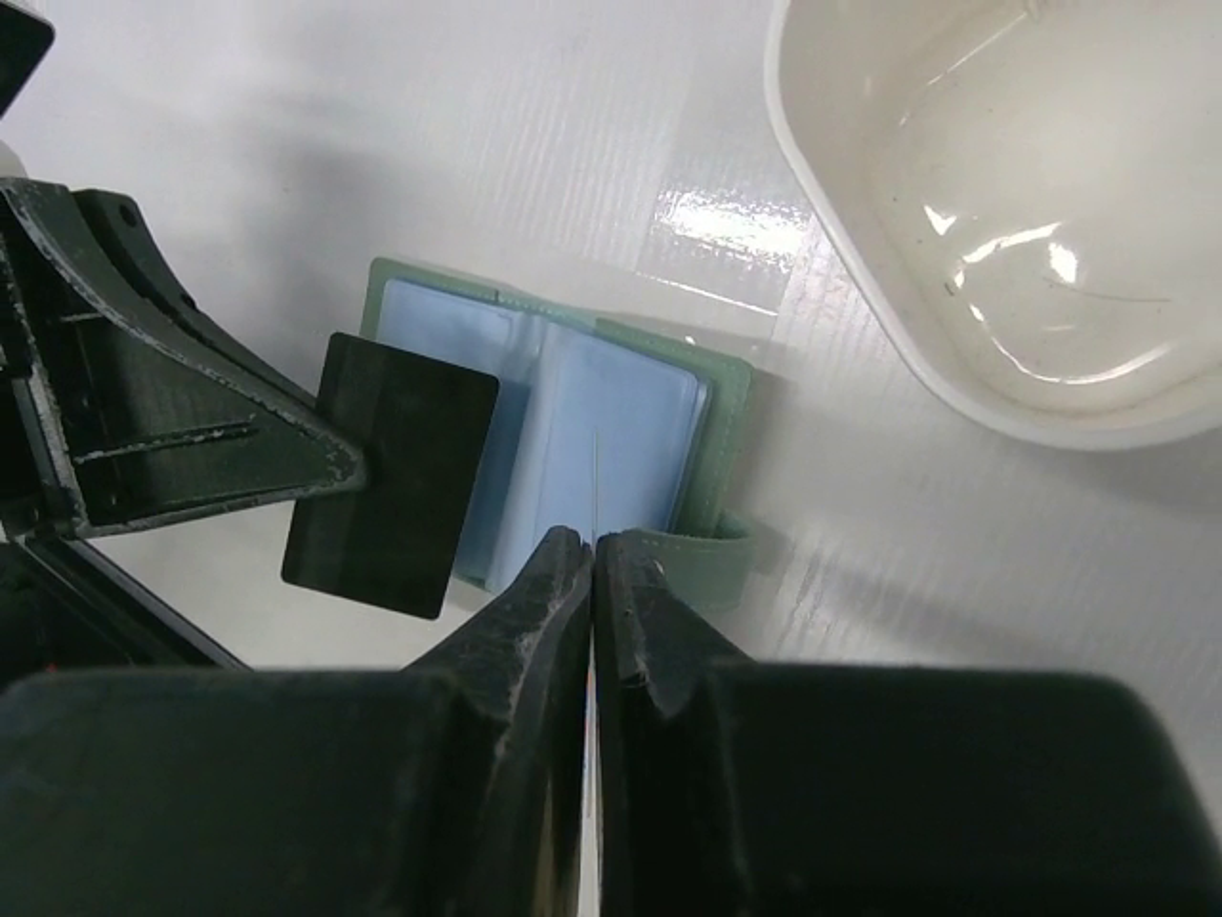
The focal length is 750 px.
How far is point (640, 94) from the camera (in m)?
0.227
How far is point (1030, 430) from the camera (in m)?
0.115
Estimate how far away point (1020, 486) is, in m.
0.185
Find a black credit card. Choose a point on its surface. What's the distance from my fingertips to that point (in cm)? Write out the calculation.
Where the fingertips would meet: pixel (593, 547), depth: about 14.9 cm
Black credit card: pixel (392, 472), depth: about 23.7 cm
Forward = object depth - fingertip depth = 23.7 - 14.9 = 8.8 cm
Right of the fingertips: about -6.5 cm
Down from the fingertips: about -1.2 cm
Distance = sqrt(forward^2 + right^2 + down^2) = sqrt(8.8^2 + (-6.5)^2 + (-1.2)^2) = 11.0 cm
